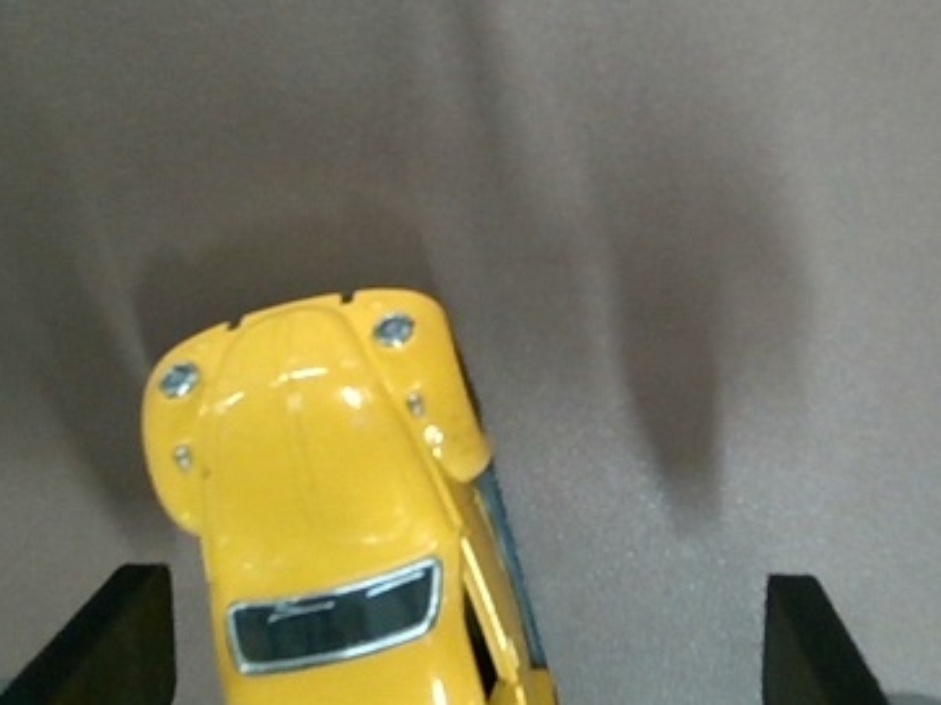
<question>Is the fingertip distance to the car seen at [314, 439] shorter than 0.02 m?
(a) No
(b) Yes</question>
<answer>(a) No</answer>
